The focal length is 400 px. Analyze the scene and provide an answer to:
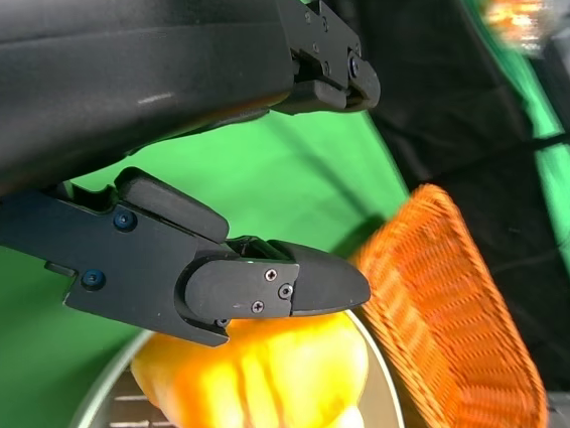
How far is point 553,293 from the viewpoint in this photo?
824 millimetres

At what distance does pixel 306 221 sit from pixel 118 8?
320mm

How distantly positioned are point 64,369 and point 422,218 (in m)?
0.336

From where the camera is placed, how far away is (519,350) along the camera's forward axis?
42.8cm

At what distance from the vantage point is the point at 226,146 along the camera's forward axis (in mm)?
341

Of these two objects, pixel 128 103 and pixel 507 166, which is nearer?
pixel 128 103

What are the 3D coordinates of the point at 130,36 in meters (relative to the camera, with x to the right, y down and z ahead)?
(-0.026, -0.030, 0.067)

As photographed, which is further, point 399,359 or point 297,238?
point 297,238

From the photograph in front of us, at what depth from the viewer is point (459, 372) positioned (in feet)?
1.492

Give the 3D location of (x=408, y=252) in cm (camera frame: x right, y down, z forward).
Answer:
(13.8, 4.3, 43.8)

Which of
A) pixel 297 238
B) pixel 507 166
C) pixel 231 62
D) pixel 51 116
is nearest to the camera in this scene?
pixel 51 116

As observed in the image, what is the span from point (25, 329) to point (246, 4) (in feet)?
0.703

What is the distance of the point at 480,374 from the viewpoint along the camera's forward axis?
448 millimetres

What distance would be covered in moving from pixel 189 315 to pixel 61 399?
0.504ft

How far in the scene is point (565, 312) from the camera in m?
0.824

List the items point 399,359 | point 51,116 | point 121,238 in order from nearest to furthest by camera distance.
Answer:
1. point 51,116
2. point 121,238
3. point 399,359

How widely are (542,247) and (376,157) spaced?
54.9cm

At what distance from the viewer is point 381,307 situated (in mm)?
285

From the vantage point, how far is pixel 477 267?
0.417 metres

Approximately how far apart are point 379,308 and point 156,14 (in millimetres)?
256

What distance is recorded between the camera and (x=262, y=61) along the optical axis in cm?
9.0

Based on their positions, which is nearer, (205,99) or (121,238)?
(205,99)

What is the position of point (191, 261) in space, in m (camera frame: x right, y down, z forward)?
(-0.027, 0.014, 0.118)
